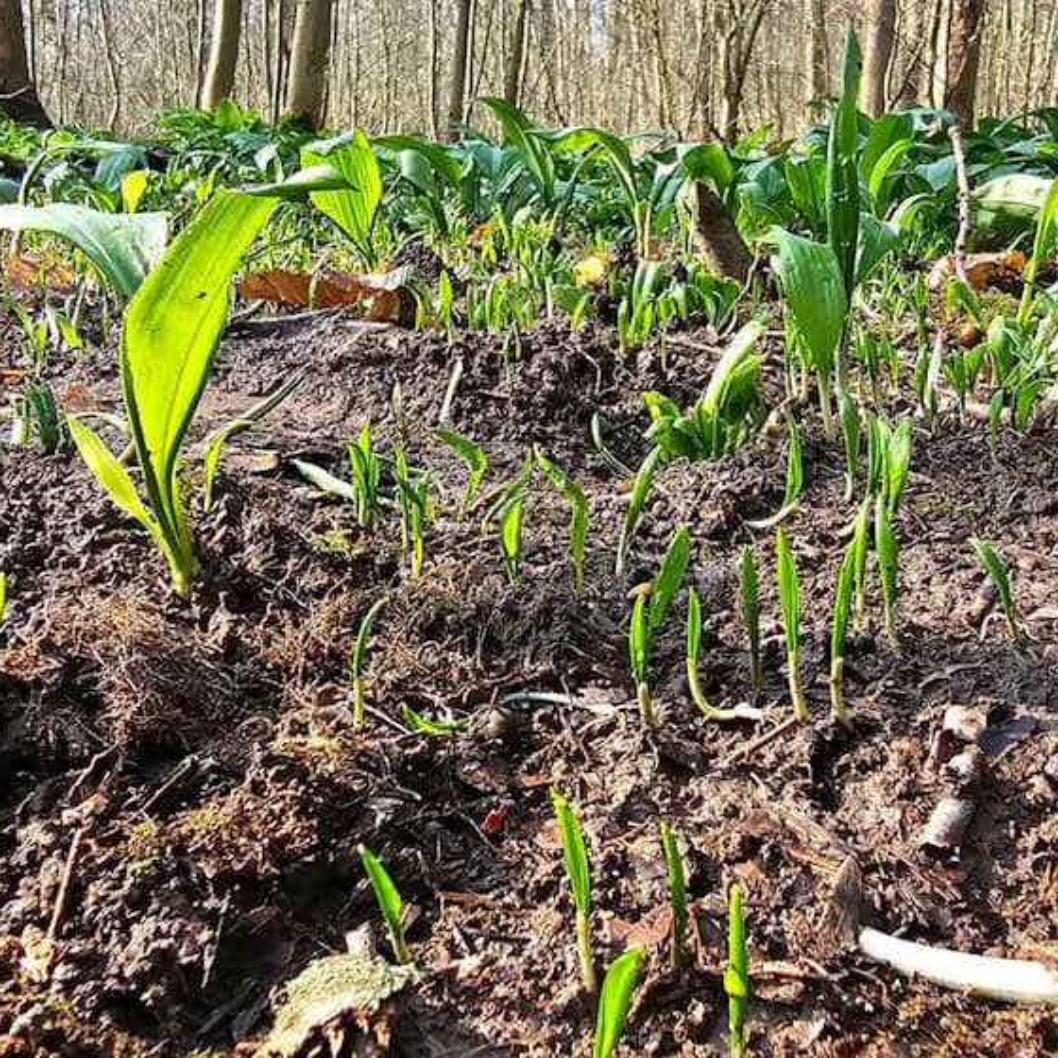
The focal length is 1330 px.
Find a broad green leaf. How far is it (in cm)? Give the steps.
Pixel: (182, 342)
Edges: (155, 520), (220, 195)
Apparent size = √((220 − 155)² + (520 − 195)²) = 331 px
Real size ≈ 5.7 cm
Distance = focal length × real size / apparent size = 1330 × 5.7 / 331 = 22.9 cm
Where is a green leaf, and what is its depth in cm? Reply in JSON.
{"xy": [87, 235], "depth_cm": 24.8}
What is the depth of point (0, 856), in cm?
19.4
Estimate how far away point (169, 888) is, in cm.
18.6
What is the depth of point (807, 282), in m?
0.28
